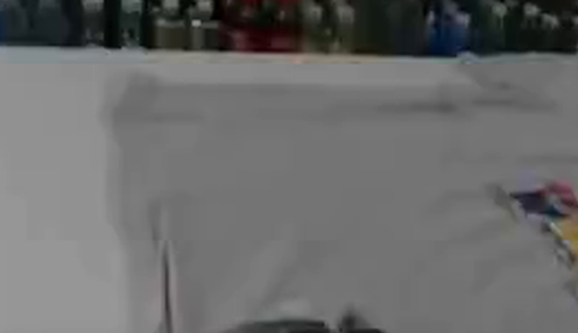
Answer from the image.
Query: Does the shirt seen at (510, 212) lie farther from the camera than pixel (248, 256)?
Result: Yes
Query: Tell me the distance from the camera to pixel (365, 166). Tell me briefly.
Result: The camera sees pixel (365, 166) at a depth of 53.4 centimetres.
Query: What's the z-distance of pixel (25, 192) from the camera? Tell me briefly.
Result: Pixel (25, 192) appears at a camera distance of 45.4 centimetres.
Query: At what distance from the camera does pixel (334, 51) appear? Tell me briefly.
Result: Pixel (334, 51) has a depth from the camera of 151.7 centimetres.
Query: what is distance between pixel (365, 166) and the shirt seen at (510, 212)
Answer in a sentence.
Result: The straight-line distance between pixel (365, 166) and the shirt seen at (510, 212) is 10.7 centimetres.
Query: In this picture, how far from the camera is pixel (151, 256)? Tell me briefly.
Result: The camera depth at pixel (151, 256) is 41.6 centimetres.
Query: Distance from camera: which is greater, pixel (550, 1) or pixel (303, 148)? Answer in a sentence.
Result: Comparing pixel (303, 148) and pixel (550, 1), the more distant object is pixel (550, 1).
Query: If I drew a straight line from pixel (334, 51) to pixel (25, 192), how long would it be? Tell me briefly.
Result: Straight-line distance, pixel (334, 51) to pixel (25, 192): 112.3 centimetres.
